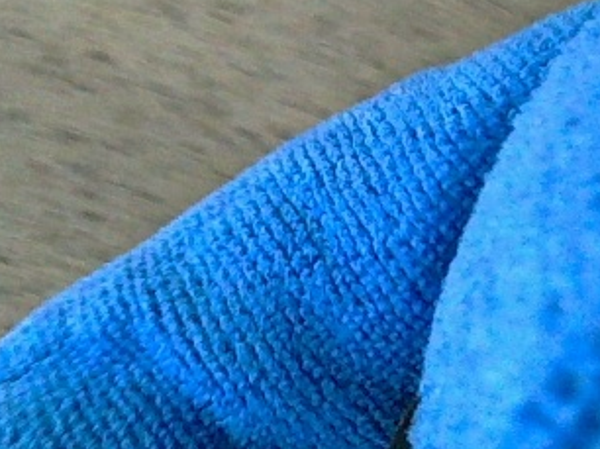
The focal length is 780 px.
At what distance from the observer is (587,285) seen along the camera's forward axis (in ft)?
0.209

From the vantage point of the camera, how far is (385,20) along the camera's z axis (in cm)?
15.5

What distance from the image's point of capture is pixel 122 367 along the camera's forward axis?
0.097 meters

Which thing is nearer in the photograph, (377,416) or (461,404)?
(461,404)

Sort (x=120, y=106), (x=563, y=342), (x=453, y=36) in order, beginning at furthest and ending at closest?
(x=120, y=106) > (x=453, y=36) > (x=563, y=342)

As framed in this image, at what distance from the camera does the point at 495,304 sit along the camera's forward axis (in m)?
0.070

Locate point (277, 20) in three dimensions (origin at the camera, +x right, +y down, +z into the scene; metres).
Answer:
(-0.004, -0.042, 0.163)

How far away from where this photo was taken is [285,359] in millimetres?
94

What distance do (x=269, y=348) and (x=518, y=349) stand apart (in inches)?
1.40

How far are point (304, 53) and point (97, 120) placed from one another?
0.047 meters

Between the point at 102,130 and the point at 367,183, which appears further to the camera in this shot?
the point at 102,130

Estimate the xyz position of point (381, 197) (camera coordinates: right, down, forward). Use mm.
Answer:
(10, -3, 92)

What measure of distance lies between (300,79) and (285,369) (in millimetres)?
79

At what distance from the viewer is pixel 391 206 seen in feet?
0.299

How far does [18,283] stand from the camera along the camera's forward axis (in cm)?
17.0

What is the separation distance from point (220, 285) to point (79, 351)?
1.9 centimetres

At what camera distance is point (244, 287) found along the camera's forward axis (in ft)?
0.312

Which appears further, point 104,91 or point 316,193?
point 104,91

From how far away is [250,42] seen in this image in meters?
0.163

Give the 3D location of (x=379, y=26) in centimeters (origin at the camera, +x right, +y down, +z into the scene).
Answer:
(1.6, -4.0, 15.5)

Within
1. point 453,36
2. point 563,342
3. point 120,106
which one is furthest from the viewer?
point 120,106

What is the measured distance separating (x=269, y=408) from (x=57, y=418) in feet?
0.082
